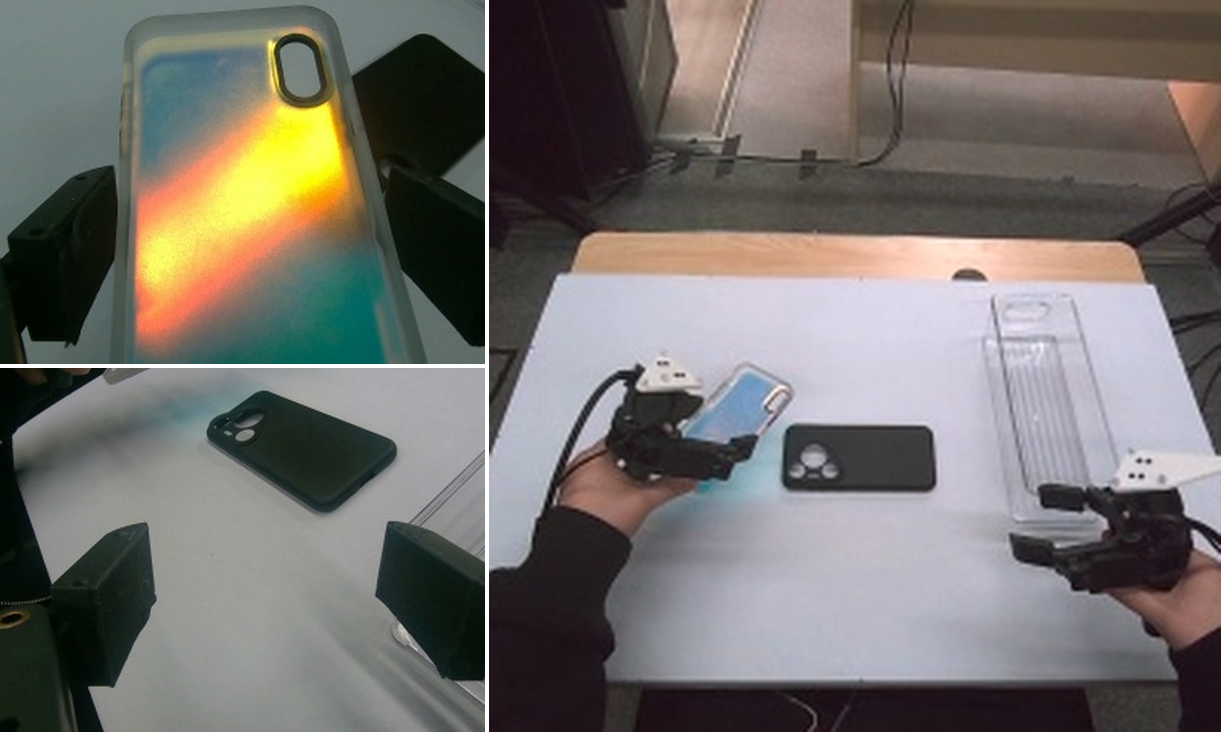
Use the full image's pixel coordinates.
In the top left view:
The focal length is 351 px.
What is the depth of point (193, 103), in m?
0.101
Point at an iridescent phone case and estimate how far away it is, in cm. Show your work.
Position in the image: (252, 222)
Opposite edges: (119, 190), (379, 190)
Size in pixels = 379 - 119 = 260 px
Real size ≈ 6.6 cm
Distance from the camera = focal length × real size / size in pixels = 351 × 6.6 / 260 = 8.9 cm
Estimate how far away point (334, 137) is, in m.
0.093
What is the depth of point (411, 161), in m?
0.188
